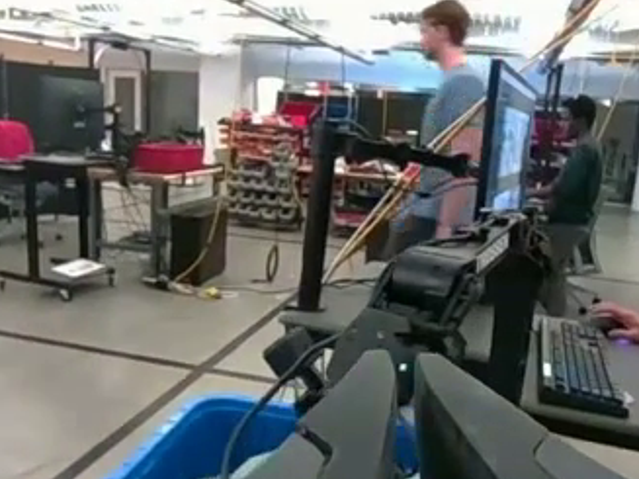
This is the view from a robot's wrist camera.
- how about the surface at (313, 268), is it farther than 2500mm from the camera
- No.
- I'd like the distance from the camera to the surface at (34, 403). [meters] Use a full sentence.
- The estimated depth of the surface at (34, 403) from the camera is 2.462m.
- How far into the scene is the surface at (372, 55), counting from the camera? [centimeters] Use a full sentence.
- The z-distance from the camera to the surface at (372, 55) is 499.0cm.
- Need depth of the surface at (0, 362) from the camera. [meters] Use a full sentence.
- The estimated depth of the surface at (0, 362) from the camera is 2.791m.
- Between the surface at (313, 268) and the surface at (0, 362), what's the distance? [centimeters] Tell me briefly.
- Straight-line distance, the surface at (313, 268) to the surface at (0, 362): 215.0cm.
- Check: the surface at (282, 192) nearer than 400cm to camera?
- No.
